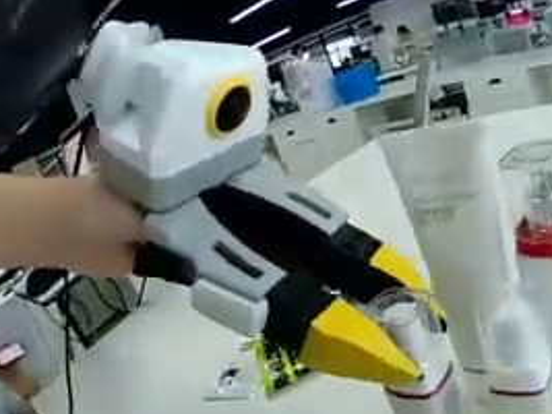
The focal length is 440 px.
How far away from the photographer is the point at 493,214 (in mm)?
199

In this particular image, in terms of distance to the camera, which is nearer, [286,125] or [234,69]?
[234,69]

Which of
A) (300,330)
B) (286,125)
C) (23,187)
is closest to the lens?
(300,330)

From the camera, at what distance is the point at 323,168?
10.225 feet

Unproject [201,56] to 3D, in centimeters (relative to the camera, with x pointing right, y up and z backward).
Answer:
(-3.3, 6.2, -17.3)

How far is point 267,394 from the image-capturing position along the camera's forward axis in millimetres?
368

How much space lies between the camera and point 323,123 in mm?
2985

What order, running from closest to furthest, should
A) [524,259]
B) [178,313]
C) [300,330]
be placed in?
[300,330] → [524,259] → [178,313]

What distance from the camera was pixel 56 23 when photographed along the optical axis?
24.35 inches

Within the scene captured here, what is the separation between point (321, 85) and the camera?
3.192 metres

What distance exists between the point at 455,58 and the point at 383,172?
3.955 meters

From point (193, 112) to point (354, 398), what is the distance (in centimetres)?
25.1

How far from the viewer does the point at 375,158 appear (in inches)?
43.11

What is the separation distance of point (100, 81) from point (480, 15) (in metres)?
5.341

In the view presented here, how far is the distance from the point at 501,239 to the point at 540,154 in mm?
51

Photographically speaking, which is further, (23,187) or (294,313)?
(23,187)

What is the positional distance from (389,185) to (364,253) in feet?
2.136

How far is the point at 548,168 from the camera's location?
16.7 cm

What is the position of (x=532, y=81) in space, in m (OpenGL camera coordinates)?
(1.371, 0.742, -2.039)

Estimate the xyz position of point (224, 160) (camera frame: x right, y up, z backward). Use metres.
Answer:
(-0.024, 0.022, -0.202)

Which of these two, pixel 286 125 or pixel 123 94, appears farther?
pixel 286 125

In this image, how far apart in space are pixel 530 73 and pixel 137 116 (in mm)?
2426

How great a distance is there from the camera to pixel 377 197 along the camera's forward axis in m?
0.773
